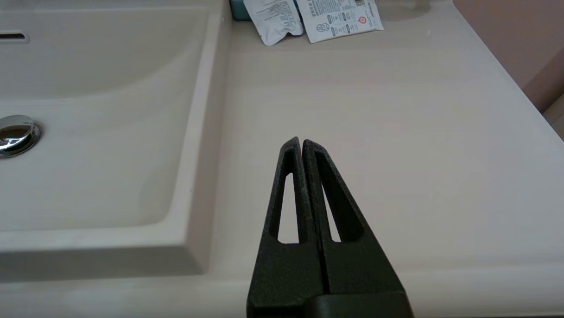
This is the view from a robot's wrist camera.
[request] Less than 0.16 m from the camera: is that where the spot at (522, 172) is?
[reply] Nope.
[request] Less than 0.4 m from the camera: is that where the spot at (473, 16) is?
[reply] Nope.
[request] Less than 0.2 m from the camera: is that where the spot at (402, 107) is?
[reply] Nope.
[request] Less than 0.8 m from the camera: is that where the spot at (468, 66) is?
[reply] Yep.
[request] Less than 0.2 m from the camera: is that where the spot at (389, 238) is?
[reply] Nope.
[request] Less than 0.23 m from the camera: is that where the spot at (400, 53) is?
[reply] Nope.
